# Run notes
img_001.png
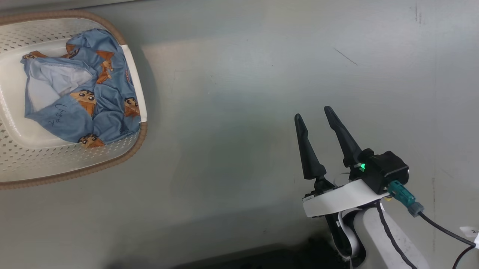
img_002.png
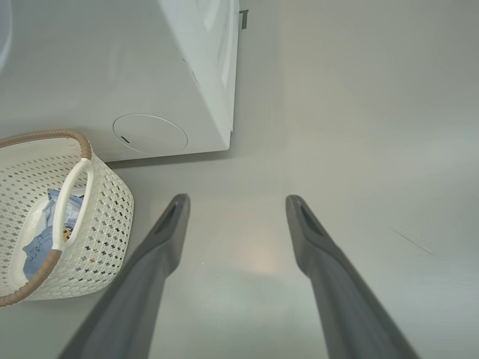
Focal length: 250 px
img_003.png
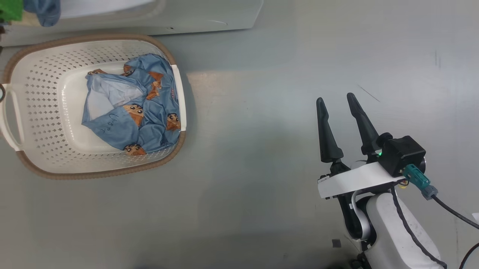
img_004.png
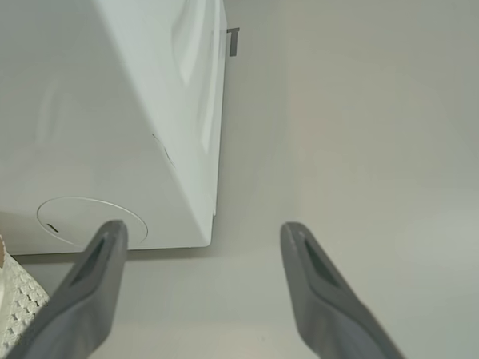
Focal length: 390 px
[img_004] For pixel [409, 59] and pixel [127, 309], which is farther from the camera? Pixel [409, 59].
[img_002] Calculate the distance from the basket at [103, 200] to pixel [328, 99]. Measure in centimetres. 39.5 cm.
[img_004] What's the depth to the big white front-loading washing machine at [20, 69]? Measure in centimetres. 22.2 cm.
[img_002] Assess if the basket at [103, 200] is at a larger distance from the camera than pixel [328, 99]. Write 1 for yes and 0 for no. 0
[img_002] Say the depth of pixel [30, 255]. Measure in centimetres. 36.1 cm.
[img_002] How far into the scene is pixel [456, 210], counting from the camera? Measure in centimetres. 31.9 cm.
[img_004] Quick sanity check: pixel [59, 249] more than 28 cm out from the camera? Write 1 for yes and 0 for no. 1
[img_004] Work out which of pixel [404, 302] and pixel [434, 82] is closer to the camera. Pixel [404, 302].
